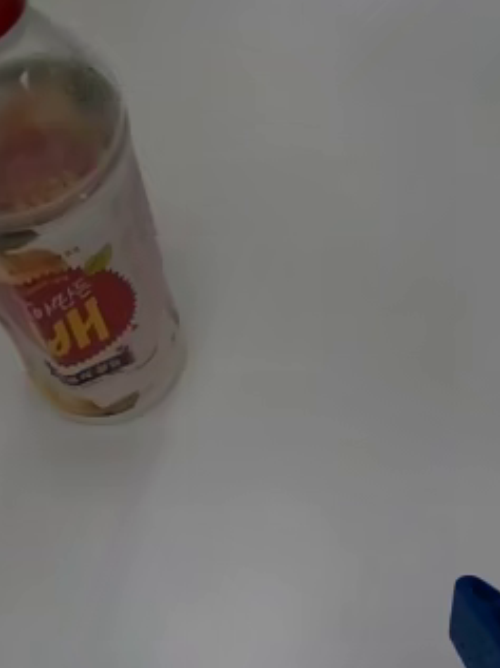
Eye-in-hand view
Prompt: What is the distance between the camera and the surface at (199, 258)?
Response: 38.8 centimeters.

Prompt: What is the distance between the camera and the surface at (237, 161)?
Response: 41.4 centimeters.

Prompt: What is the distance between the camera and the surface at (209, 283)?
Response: 38.1 centimeters.

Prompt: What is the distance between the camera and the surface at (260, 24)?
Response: 45.9 centimeters.

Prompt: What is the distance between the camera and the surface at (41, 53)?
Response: 21.5 centimeters.

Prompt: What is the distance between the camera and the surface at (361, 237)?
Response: 38.8 centimeters.

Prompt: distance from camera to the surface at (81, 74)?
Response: 22.6 centimeters.

